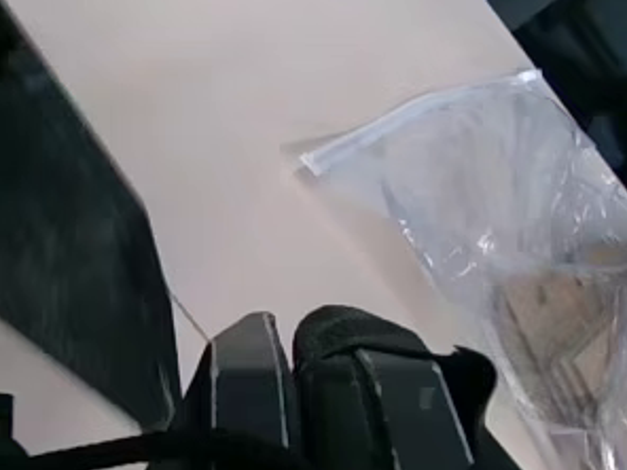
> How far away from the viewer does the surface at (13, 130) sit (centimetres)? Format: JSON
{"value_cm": 11.3}
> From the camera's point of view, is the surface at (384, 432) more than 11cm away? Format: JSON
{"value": false}
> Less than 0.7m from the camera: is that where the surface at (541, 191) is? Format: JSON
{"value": true}
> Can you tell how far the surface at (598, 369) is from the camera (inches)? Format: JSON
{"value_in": 16.3}
